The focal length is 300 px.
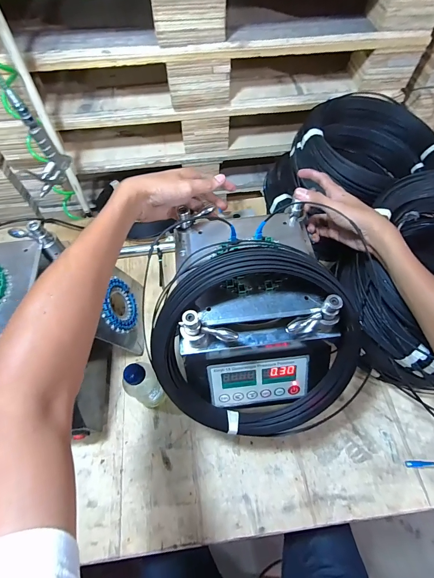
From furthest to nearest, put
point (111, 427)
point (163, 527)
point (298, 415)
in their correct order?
1. point (111, 427)
2. point (163, 527)
3. point (298, 415)

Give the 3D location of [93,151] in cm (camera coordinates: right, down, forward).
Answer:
(-33.5, -37.3, 81.8)

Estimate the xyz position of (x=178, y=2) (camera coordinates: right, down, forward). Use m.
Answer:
(-0.071, -0.536, 0.564)

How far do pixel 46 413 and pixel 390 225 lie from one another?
0.45 meters

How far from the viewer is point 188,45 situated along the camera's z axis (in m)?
0.62

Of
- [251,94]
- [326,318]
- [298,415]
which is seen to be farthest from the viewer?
[251,94]

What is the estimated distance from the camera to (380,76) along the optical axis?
716 mm

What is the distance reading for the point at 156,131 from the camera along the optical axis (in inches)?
33.38

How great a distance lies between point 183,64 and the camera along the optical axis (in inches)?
25.50

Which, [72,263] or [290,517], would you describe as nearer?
[72,263]

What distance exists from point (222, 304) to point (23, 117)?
47.0 centimetres

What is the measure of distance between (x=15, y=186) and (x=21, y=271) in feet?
1.96

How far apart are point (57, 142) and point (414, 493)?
980 mm

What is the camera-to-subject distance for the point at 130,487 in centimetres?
53.3

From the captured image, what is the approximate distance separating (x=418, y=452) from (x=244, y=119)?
0.85 meters

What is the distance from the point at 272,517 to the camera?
1.656 ft

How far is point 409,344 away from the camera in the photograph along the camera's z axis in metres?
0.46

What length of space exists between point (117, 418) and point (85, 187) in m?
0.69

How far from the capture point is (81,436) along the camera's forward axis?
1.725 ft

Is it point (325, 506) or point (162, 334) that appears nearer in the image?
point (162, 334)

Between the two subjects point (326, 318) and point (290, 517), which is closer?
point (326, 318)

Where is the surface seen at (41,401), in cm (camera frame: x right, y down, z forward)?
(-13.1, 8.5, 22.6)

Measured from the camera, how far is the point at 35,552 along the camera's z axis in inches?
6.57
